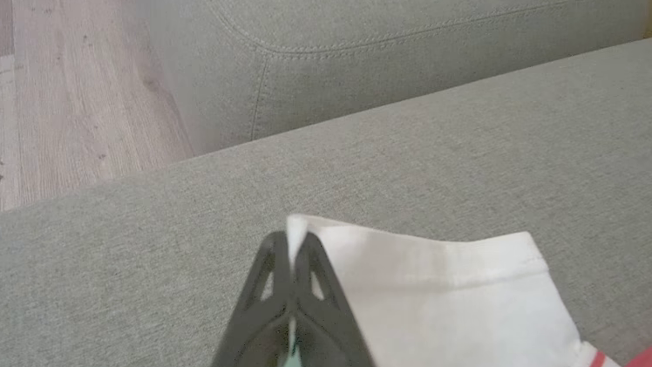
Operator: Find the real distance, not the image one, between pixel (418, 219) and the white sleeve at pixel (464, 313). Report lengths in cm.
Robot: 5.8 cm.
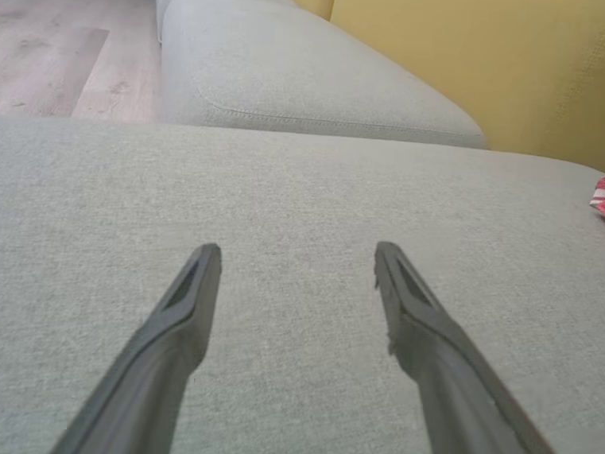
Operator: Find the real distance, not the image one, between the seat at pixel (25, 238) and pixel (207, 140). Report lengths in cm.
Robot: 18.2 cm.
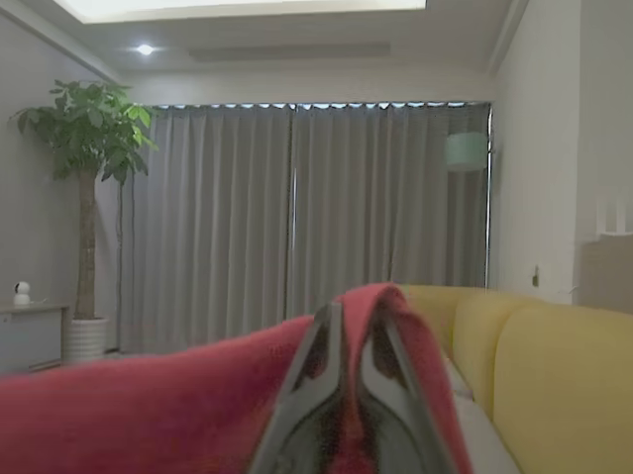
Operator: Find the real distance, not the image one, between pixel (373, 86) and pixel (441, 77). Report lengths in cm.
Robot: 52.0 cm.
